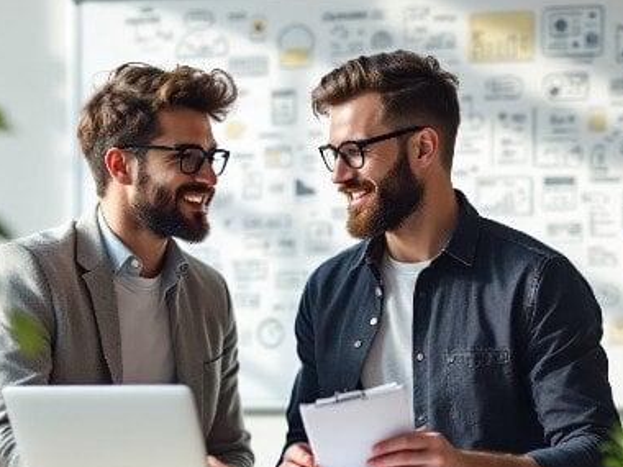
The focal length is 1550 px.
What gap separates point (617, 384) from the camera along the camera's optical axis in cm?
488

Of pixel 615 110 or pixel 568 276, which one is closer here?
pixel 568 276

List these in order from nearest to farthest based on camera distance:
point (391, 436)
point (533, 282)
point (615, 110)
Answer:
point (391, 436) < point (533, 282) < point (615, 110)

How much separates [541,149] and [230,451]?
2050 millimetres

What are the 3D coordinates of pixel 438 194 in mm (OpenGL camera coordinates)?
(266, 82, -3266)

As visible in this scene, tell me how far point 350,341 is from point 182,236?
420 mm

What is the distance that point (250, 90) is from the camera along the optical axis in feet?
16.8

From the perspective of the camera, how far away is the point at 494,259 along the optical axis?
3.16 meters

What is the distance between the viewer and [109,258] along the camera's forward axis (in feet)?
10.5

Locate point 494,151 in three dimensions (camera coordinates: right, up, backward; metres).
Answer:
(0.59, 0.26, -5.00)

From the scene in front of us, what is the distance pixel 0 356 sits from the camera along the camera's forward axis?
113 inches

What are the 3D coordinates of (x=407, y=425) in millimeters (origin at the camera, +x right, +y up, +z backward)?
(154, -307, -2490)

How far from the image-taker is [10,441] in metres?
2.75

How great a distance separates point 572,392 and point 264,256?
2270 millimetres

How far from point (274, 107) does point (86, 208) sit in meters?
0.70

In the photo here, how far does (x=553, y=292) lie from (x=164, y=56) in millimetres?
2433

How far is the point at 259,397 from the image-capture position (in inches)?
198

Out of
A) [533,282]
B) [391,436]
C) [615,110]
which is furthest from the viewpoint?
[615,110]

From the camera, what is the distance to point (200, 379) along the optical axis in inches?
127

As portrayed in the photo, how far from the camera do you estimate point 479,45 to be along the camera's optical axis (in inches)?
198

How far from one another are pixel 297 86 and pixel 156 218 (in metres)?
1.91

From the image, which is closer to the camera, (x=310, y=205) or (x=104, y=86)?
(x=104, y=86)

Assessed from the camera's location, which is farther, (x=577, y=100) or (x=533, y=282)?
(x=577, y=100)
